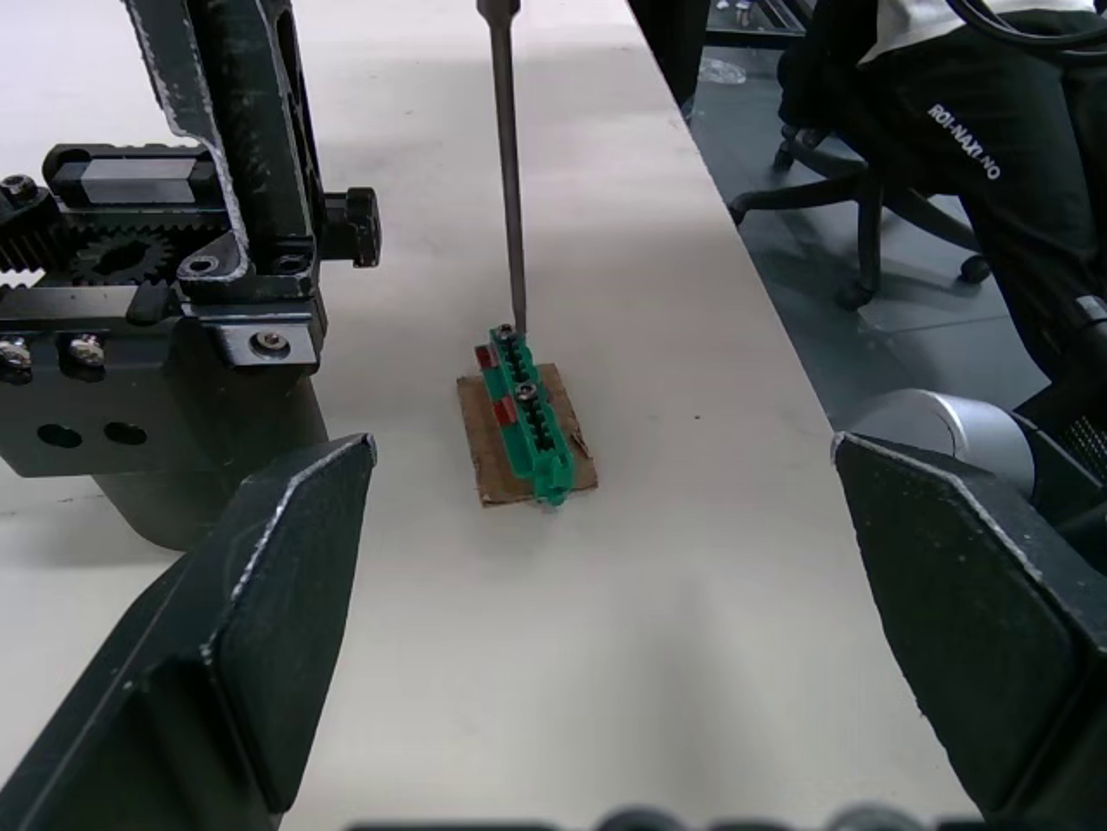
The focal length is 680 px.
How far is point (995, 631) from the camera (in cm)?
6.7
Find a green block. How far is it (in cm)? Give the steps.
Location: (537, 445)
Edges: (500, 426), (550, 407)
Size in the image = sqrt((550 - 500)^2 + (426 - 407)^2) = 53 px
Physical size ≈ 1.3 cm
Distance from the camera = focal length * physical size / size in the image = 680 * 1.3 / 53 = 16.7 cm
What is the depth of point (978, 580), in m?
0.069
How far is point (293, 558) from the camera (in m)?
0.071
